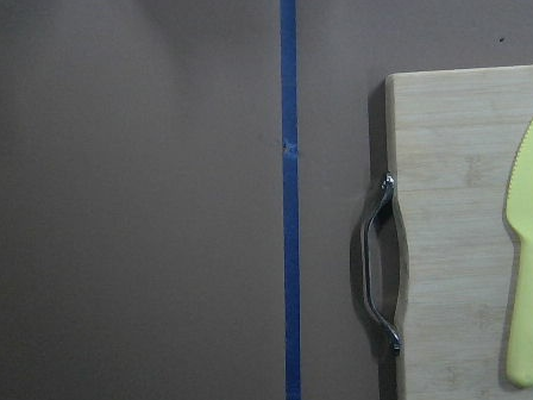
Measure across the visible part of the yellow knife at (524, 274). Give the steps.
Physical span ≈ 16.4 cm
Opposite edges: (520, 387), (531, 122)
Span in pixels = √((531 - 520)² + (387 - 122)²) = 265 px
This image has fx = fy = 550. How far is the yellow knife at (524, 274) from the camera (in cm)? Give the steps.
Depth = focal length × physical span / span in pixels = 550 × 16.4 / 265 = 34.0 cm
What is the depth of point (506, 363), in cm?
34.2
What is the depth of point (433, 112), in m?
0.34
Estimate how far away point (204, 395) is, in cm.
35.7
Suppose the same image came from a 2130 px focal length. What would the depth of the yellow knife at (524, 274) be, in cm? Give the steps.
Depth = focal length × physical span / span in pixels = 2130 × 16.4 / 265 = 131.8 cm
